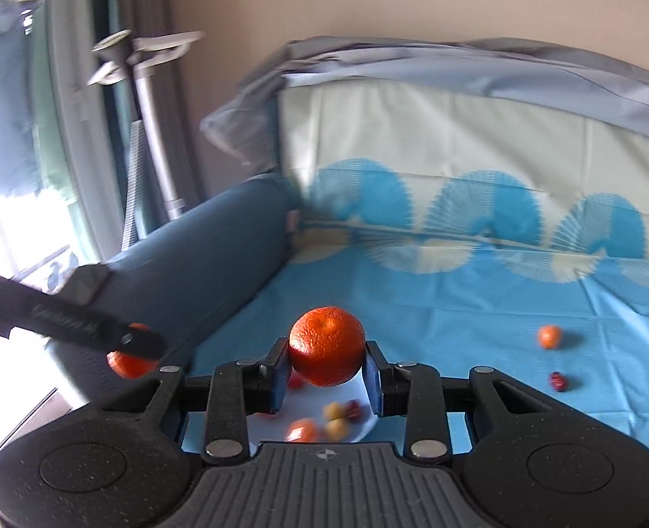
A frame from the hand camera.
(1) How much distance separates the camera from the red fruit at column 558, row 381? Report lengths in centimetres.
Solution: Approx. 36.7 centimetres
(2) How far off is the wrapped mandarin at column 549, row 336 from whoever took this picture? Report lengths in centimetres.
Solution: Approx. 43.1 centimetres
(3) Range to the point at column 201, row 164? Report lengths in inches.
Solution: Approx. 45.6 inches
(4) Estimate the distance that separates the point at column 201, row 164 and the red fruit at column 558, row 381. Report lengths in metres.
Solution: Approx. 1.206 metres
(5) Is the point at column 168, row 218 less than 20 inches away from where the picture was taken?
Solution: No
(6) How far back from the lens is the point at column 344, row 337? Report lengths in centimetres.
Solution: Approx. 12.2 centimetres
